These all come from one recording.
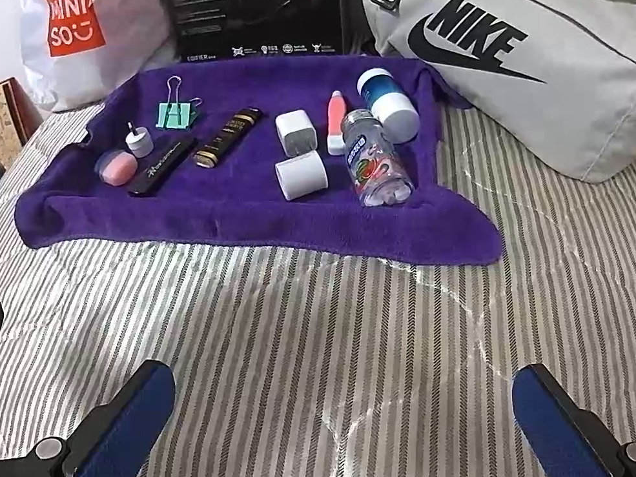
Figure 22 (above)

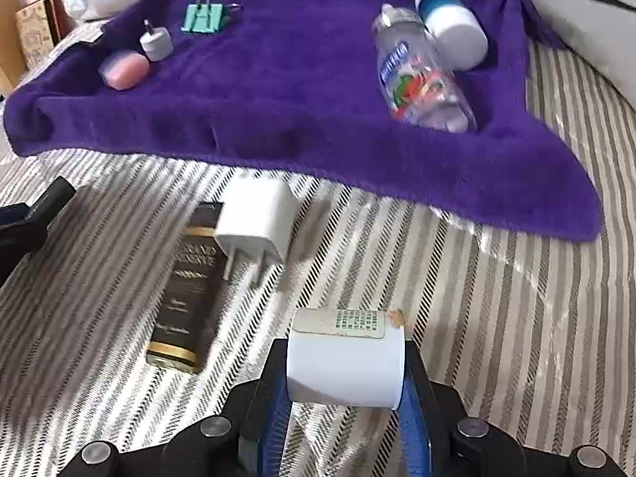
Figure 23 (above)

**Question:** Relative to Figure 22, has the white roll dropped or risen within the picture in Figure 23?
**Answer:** Dropped

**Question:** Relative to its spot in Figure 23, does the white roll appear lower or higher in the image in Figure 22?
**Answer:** Higher

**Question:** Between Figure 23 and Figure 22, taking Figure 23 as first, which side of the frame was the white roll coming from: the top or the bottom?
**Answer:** The bottom

